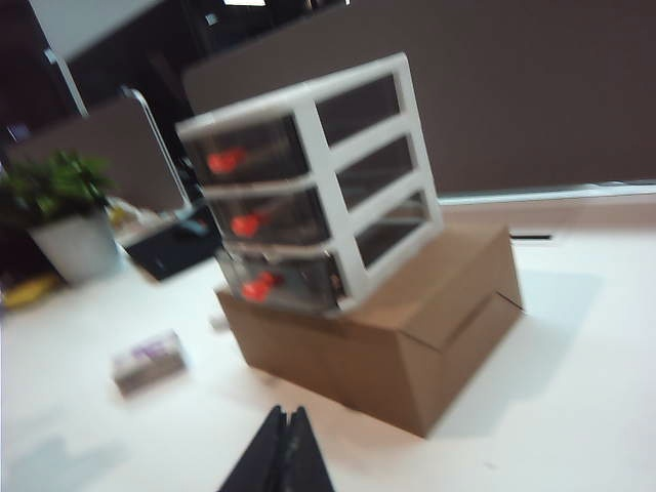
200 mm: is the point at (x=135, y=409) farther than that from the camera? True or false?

true

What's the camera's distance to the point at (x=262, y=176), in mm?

339

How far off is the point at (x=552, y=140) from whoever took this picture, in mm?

632

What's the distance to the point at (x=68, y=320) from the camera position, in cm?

81.8

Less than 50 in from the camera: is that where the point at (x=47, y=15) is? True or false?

false

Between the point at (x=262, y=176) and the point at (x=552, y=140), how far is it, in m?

0.463

